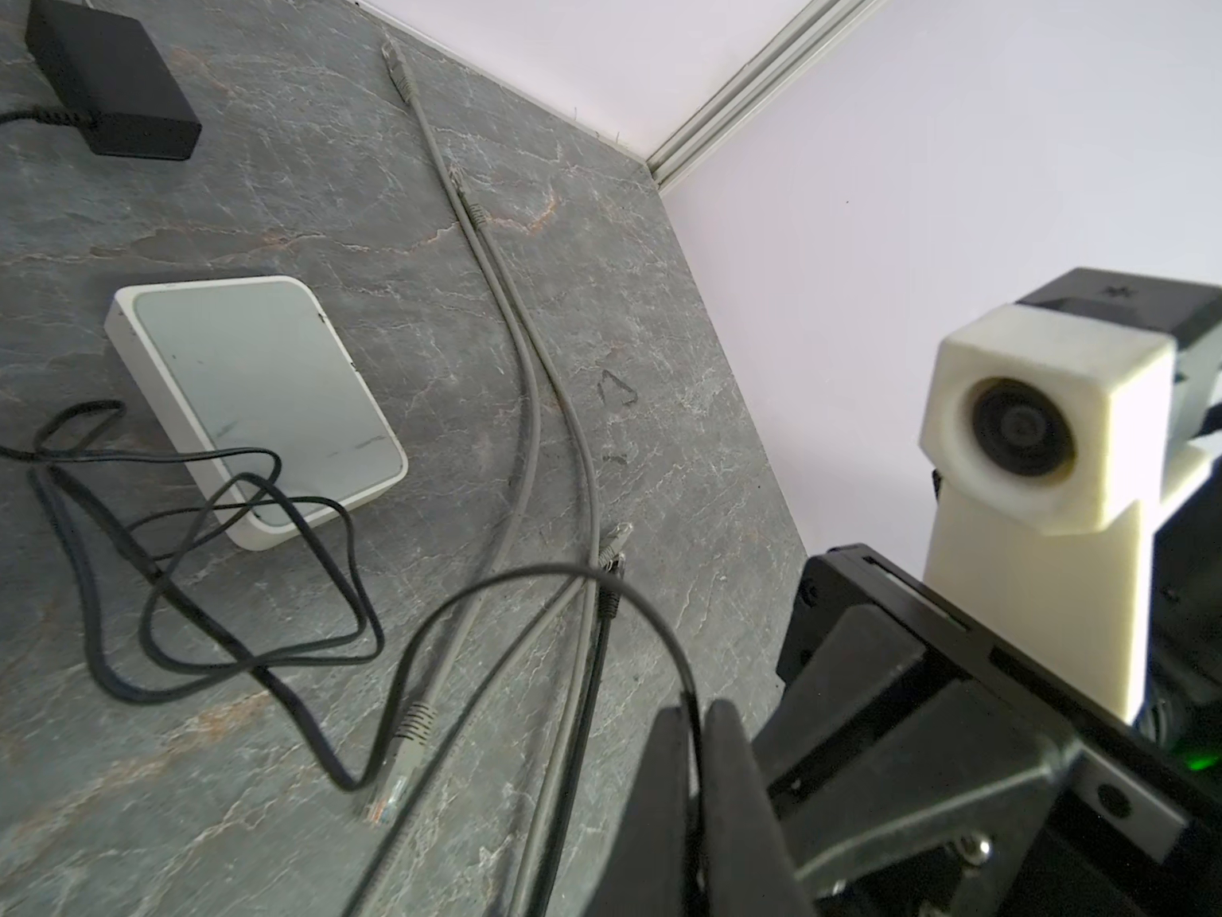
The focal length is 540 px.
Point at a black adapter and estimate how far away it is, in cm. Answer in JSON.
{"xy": [95, 52], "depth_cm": 22.2}
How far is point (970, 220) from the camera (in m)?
0.585
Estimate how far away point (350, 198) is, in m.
0.322
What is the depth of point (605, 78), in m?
0.592
